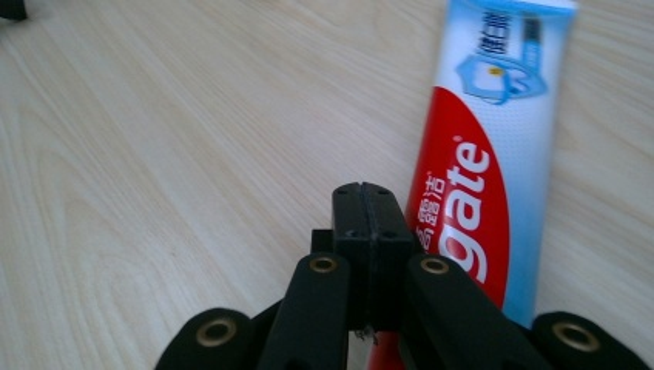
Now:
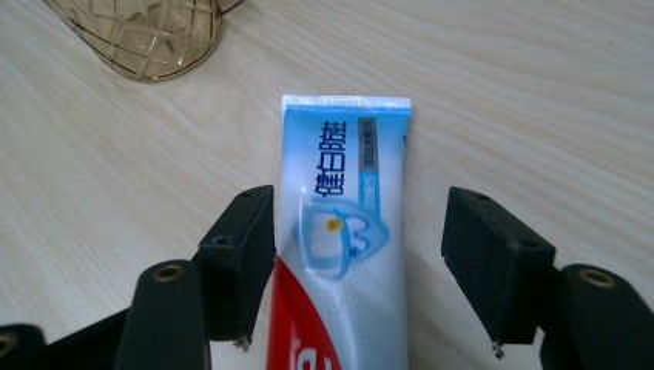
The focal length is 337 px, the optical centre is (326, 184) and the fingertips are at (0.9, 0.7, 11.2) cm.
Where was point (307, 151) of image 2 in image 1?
[472, 21]
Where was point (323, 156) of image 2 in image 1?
[487, 26]
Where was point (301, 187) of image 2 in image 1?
[466, 41]
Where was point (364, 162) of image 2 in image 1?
[527, 36]
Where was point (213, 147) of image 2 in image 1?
[352, 42]
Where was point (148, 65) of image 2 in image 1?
out of view
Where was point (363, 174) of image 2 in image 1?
[526, 43]
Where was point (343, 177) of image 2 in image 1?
[506, 43]
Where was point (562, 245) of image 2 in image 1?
out of view
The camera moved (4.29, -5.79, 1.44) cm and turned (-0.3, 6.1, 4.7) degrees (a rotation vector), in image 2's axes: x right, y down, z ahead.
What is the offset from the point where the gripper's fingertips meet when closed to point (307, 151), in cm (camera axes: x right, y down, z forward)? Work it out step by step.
Match in image 1: (472, 21)
Lens distortion: small
Without the rotation = (472, 21) rotated by (0.3, -6.1, -4.7) degrees = (418, 15)
Disparity in y = 15 - 151 = -136 px
Pixels from centre = 15 - 184 = -169 px
Depth = (focal length × move down - pixels from centre × move ahead) / disparity = (337 × (-5.79) - (-169) × 1.44) / (-136) = (-1951.23 - (-243.36)) / (-136) = -1707.87 / (-136) = 12.6 cm
Right of the camera = (x - centre x) × depth / focal length = (307 - 326) × 12.6 / 337 = -0.7 cm
Down from the camera = (y - centre y) × depth / focal length = (151 - 184) × 12.6 / 337 = -1.2 cm
Offset = (right, down, depth) - fingertips = (-0.7, -1.2, 12.6) - (0.9, 0.7, 11.2) = (-1.6, -1.9, 1.4) cm
Between the fingers? no
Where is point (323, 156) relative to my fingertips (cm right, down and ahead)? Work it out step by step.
Match in image 1: (487, 26)
Lens distortion: small
Without the rotation = (487, 26) rotated by (0.3, -6.1, -4.7) degrees = (433, 20)
Disparity in y = 20 - 156 = -136 px
Pixels from centre = 20 - 184 = -164 px
Depth = (focal length × move down - pixels from centre × move ahead) / disparity = (337 × (-5.79) - (-164) × 1.44) / (-136) = (-1951.23 - (-236.16)) / (-136) = -1715.07 / (-136) = 12.6 cm
Right of the camera = (x - centre x) × depth / focal length = (323 - 326) × 12.6 / 337 = -0.1 cm
Down from the camera = (y - centre y) × depth / focal length = (156 - 184) × 12.6 / 337 = -1.0 cm
Offset = (right, down, depth) - fingertips = (-0.1, -1.0, 12.6) - (0.9, 0.7, 11.2) = (-1.0, -1.7, 1.4) cm
Between the fingers? no
